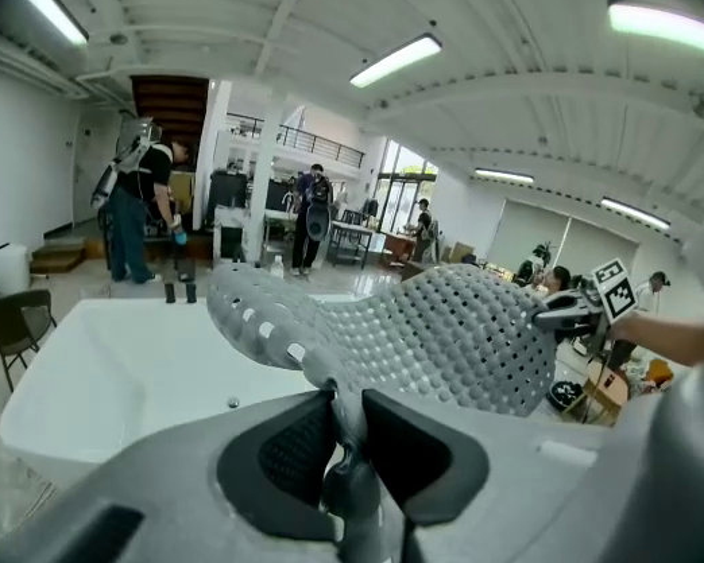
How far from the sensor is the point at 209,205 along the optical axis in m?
2.566

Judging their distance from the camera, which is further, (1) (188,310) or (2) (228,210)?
(2) (228,210)

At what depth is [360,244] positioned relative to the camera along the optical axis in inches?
159.25

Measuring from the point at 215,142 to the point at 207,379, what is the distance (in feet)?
13.237

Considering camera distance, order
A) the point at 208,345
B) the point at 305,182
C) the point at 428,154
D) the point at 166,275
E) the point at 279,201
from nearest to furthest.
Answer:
the point at 208,345 < the point at 166,275 < the point at 305,182 < the point at 279,201 < the point at 428,154

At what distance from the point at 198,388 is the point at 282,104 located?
3327 millimetres

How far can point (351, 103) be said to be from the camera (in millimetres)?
2661

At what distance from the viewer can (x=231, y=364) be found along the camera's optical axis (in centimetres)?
58.9

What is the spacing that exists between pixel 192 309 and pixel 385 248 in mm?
3897

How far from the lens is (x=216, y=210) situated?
2078 mm

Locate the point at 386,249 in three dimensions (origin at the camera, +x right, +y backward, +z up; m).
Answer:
(0.729, -4.270, 0.677)

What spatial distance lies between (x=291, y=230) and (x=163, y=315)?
9.696 feet

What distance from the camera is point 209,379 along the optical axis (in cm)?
50.6

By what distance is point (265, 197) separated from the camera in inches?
104.11

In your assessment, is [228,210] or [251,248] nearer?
[228,210]

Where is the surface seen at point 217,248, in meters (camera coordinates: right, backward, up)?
(-1.670, -2.249, 0.427)

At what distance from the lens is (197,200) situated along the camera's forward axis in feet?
7.855

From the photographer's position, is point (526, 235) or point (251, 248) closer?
point (251, 248)

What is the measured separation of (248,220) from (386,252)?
9.152 feet

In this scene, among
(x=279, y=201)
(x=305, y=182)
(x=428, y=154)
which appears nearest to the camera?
(x=305, y=182)

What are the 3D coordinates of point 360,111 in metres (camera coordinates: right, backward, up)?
(0.161, -2.793, 2.799)

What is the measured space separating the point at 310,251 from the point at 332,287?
0.636 metres

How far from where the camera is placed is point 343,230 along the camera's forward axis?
3479 mm
